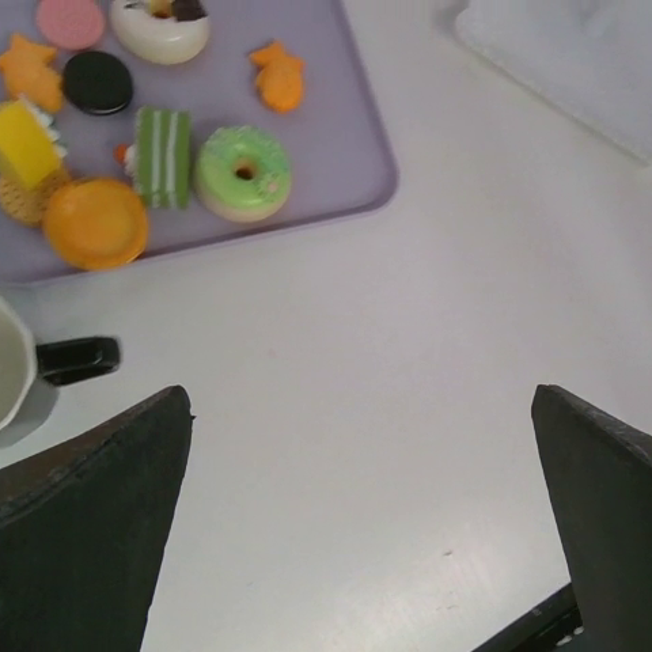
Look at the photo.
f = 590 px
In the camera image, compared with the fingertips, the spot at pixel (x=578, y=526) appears lower.
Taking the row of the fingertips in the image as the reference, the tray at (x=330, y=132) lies above it.
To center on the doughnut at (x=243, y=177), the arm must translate left.
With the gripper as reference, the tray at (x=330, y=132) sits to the left.
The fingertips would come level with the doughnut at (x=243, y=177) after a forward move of 27 centimetres.
